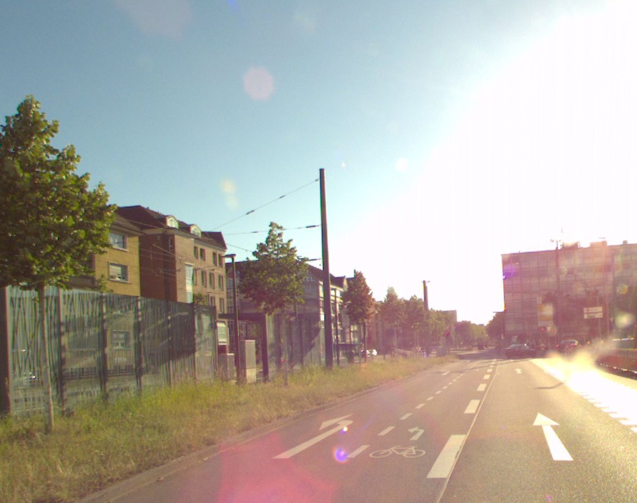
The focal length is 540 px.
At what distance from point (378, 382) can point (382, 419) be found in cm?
939

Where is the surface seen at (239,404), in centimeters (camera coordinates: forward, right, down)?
(1380, -186, 375)

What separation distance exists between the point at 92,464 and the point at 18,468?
0.83 m

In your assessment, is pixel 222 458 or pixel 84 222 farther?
pixel 84 222

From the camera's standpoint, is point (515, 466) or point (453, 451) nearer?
point (515, 466)

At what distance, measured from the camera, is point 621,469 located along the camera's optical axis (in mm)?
5447

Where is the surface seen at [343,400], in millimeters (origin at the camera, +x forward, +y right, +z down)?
(15035, 737, 4100)

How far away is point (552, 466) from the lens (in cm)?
589

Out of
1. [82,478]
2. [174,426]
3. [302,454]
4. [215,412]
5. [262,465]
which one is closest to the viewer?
[82,478]

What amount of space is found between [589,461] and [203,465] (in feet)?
16.8

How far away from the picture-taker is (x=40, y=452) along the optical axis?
8.64 m

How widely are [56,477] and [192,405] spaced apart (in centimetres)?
633

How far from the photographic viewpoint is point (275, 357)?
21990mm

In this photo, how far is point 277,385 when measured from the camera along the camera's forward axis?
18.8 meters

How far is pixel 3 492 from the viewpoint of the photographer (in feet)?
19.9

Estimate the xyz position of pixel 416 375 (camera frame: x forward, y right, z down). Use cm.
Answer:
(2694, 507, 619)

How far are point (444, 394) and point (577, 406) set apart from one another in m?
5.25

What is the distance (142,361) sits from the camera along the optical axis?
48.2 ft

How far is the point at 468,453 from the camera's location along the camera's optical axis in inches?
277

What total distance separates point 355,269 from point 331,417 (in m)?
18.0

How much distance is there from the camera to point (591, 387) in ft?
53.1

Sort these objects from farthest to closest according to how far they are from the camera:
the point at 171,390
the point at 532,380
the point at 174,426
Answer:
1. the point at 532,380
2. the point at 171,390
3. the point at 174,426
